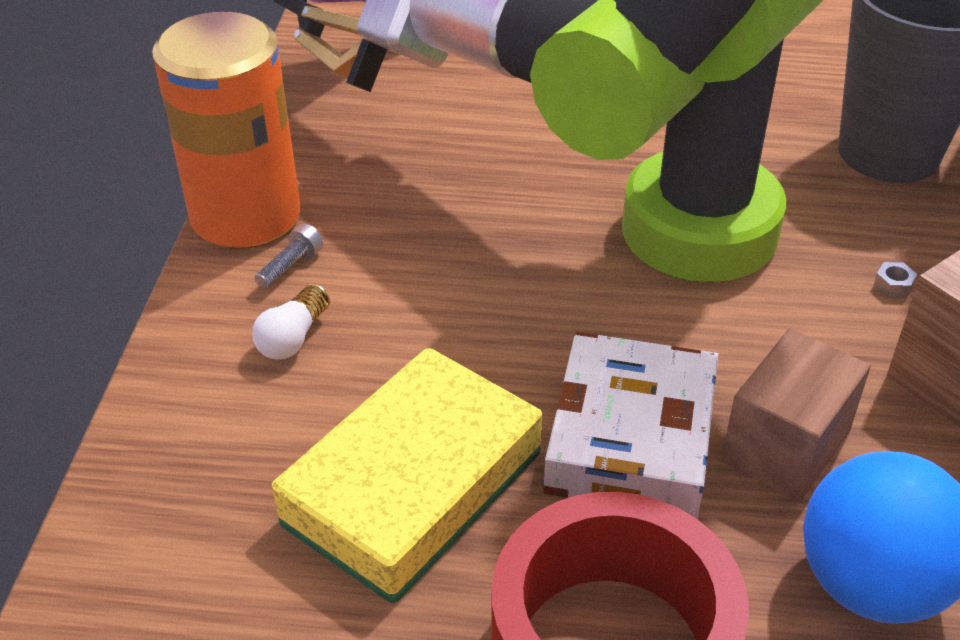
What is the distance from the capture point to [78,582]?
1.735ft

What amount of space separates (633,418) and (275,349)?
18.9 centimetres

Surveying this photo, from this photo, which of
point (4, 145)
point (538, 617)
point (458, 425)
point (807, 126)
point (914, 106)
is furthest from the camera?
point (4, 145)

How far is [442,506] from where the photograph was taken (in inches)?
20.46

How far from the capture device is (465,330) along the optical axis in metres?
0.645

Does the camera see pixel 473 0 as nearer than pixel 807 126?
Yes

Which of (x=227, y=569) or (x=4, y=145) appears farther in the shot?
(x=4, y=145)

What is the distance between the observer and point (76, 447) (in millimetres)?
1539

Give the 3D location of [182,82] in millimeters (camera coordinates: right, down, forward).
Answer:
(-155, -124, 615)

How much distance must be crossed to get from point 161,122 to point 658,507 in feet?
5.753

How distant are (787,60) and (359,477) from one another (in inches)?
19.14

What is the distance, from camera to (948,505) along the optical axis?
1.552 ft

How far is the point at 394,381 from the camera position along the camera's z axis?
1.885 ft

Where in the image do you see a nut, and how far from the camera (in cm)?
(895, 280), 67.2 cm

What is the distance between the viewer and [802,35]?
867 mm

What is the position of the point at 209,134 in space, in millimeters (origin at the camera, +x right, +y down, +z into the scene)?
(-145, -100, 635)

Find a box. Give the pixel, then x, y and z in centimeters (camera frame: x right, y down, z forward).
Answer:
[632, 421], at (7.2, 4.8, 56.1)

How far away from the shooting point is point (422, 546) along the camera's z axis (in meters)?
0.515

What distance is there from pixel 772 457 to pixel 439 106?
0.365 meters
